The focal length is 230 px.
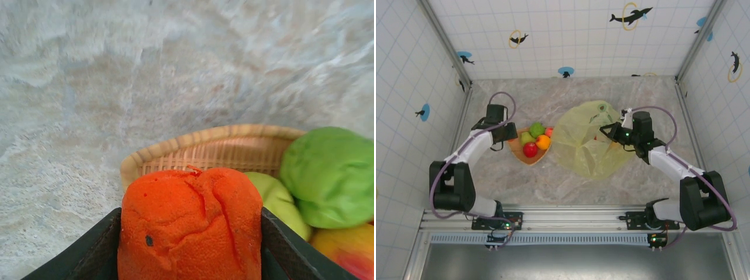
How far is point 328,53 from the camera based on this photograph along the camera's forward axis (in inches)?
9.75

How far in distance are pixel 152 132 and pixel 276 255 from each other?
15.3cm

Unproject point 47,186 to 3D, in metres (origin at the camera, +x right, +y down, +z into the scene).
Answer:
(-0.114, 0.038, 0.186)

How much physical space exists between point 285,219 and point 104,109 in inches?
6.50

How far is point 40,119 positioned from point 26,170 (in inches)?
1.71

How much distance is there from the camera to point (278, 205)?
0.14 m

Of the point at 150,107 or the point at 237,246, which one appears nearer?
the point at 237,246

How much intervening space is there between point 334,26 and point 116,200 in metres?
0.29

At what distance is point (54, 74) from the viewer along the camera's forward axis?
0.653 feet

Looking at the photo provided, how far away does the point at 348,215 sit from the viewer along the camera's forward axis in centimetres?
14.4

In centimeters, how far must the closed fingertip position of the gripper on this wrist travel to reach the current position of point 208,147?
9.6

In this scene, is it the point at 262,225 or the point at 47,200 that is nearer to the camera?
the point at 262,225

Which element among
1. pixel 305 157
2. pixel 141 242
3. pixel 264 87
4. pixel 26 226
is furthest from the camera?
pixel 264 87

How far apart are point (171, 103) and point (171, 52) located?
0.05m

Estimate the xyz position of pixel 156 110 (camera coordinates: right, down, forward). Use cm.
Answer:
(-2.7, -2.8, 20.9)

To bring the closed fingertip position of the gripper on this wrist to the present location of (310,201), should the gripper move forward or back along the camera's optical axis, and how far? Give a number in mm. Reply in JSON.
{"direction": "forward", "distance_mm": 52}

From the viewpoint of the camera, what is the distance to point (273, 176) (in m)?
0.20

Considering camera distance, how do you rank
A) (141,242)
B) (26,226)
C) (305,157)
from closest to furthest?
(141,242) < (305,157) < (26,226)

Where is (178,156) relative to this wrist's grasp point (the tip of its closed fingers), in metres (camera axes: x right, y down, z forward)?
(-0.008, -0.021, 0.082)

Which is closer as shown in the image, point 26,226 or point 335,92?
point 26,226

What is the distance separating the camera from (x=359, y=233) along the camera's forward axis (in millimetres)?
155

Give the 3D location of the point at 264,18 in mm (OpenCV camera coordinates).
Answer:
(83, -130, 241)

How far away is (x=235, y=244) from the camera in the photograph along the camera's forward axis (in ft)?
0.25

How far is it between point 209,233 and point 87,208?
0.484 feet

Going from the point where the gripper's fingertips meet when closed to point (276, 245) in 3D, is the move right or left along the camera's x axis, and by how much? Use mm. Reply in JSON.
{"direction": "right", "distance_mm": 26}

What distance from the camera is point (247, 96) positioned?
0.738 feet

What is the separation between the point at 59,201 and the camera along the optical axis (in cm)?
18.6
